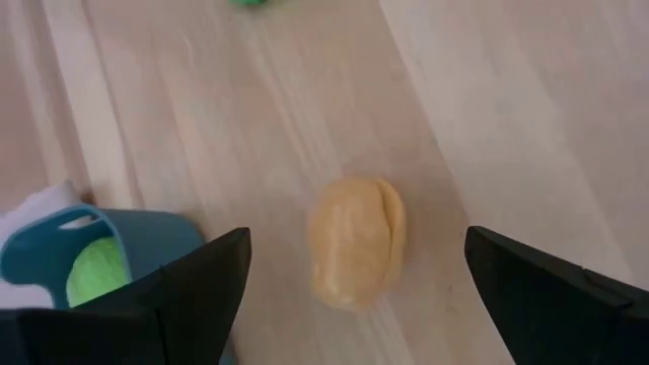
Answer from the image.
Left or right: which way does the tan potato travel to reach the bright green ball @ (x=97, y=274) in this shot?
Left.
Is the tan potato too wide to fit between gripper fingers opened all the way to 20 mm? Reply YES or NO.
YES.
